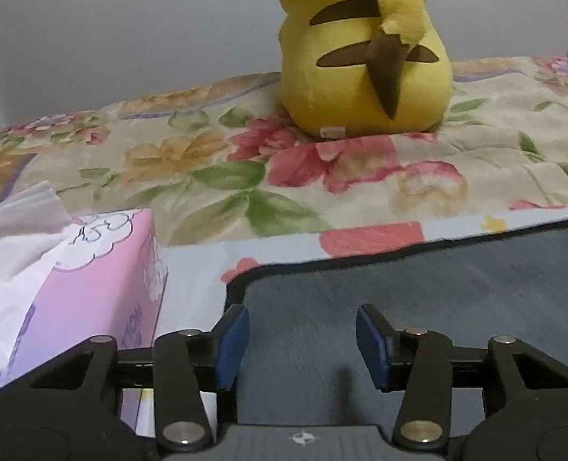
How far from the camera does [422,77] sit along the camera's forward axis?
0.437 meters

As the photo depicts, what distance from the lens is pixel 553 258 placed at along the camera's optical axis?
0.749 feet

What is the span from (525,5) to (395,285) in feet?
5.598

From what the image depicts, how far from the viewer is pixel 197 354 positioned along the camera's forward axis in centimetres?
9.8

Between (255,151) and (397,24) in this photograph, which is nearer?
(397,24)

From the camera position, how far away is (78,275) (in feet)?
0.598

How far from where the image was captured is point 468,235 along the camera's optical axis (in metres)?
0.272

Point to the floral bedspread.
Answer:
(247, 170)

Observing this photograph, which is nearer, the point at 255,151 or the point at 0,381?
the point at 0,381

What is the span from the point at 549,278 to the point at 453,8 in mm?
1490

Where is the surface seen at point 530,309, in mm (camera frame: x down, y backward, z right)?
(46, -196, 140)

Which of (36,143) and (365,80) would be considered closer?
(365,80)

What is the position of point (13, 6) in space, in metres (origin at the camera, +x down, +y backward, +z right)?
(-0.862, -1.129, -1.081)

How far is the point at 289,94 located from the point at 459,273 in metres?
0.353

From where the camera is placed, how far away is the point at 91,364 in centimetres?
8.3

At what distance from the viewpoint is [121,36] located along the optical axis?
1.283m

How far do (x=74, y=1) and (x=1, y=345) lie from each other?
152.0 cm

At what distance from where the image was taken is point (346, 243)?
28.1 cm
